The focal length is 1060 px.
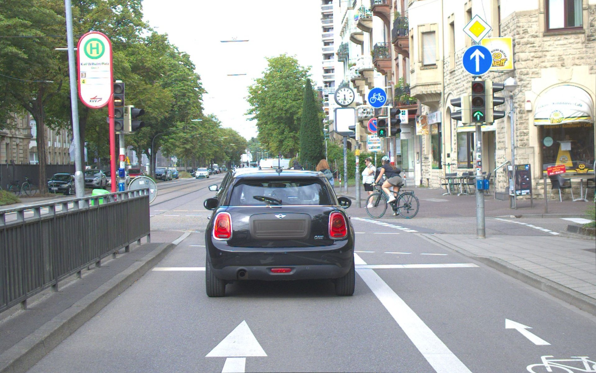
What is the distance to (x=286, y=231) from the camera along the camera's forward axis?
11.4 m

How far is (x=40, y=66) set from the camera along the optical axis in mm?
63646

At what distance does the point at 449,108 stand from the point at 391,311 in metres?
37.6

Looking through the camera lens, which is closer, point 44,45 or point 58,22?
point 44,45

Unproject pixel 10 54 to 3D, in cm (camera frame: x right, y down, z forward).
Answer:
(-1454, -649, 5407)

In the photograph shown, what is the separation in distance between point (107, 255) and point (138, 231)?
331 cm

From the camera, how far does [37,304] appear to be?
1023cm

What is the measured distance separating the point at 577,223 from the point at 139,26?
192 ft

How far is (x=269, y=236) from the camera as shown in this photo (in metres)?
11.3

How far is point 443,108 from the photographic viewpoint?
163 feet

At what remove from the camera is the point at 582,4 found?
38668mm

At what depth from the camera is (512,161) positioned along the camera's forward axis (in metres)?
35.5

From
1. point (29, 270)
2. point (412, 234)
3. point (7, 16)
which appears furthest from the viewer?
point (7, 16)

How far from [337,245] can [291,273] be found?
65 cm

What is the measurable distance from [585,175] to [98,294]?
2420cm

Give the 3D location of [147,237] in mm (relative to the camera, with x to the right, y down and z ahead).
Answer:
(-2588, 959, 18590)

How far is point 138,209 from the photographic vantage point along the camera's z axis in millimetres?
17397

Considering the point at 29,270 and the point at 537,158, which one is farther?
the point at 537,158

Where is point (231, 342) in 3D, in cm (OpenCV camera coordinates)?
(-54, 133, 890)

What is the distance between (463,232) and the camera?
2249 cm

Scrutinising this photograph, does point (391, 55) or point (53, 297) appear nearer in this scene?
point (53, 297)

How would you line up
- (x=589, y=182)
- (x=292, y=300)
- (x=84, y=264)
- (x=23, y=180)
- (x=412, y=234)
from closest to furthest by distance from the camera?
(x=292, y=300) → (x=84, y=264) → (x=412, y=234) → (x=589, y=182) → (x=23, y=180)

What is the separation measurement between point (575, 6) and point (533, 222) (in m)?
11.0
